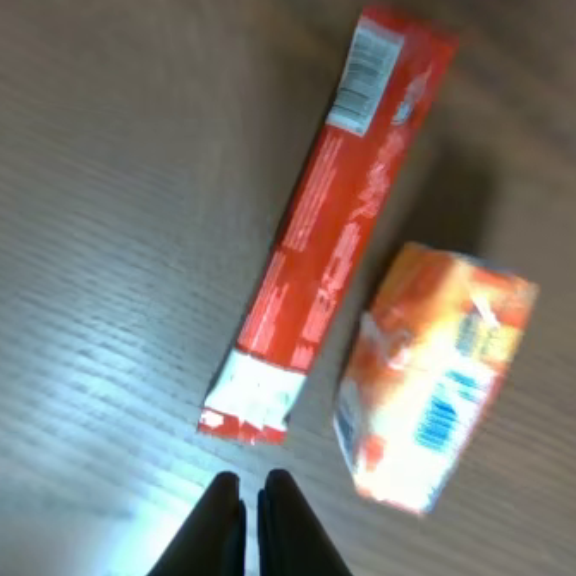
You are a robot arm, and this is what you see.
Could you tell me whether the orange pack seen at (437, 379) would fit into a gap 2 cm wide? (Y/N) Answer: N
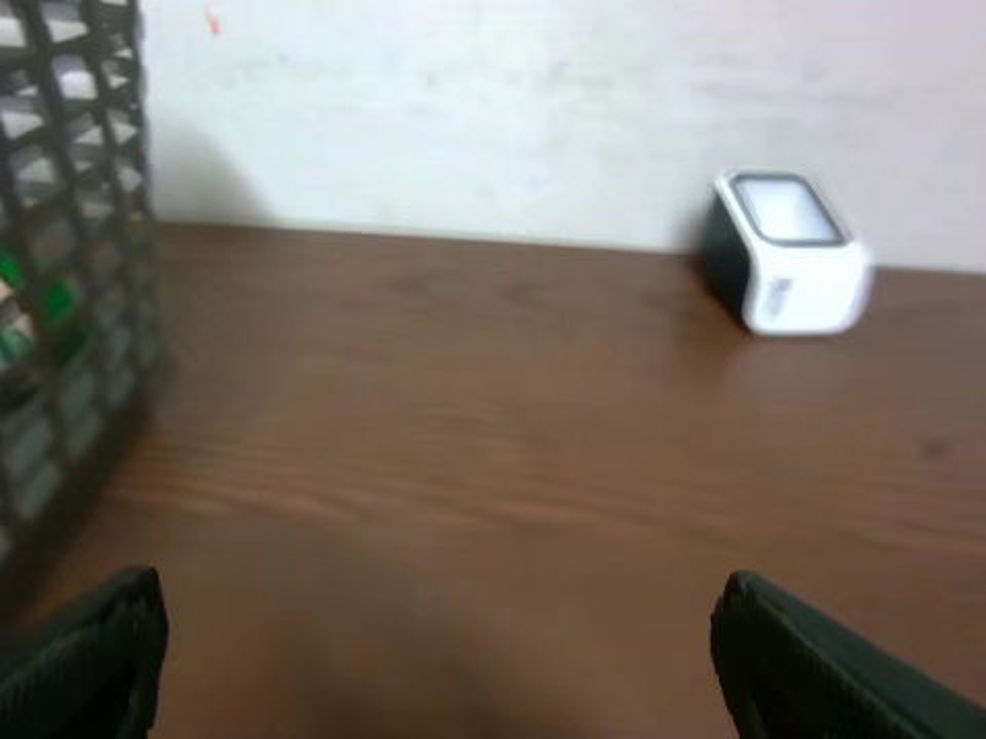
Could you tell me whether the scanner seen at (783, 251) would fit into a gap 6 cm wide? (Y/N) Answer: N
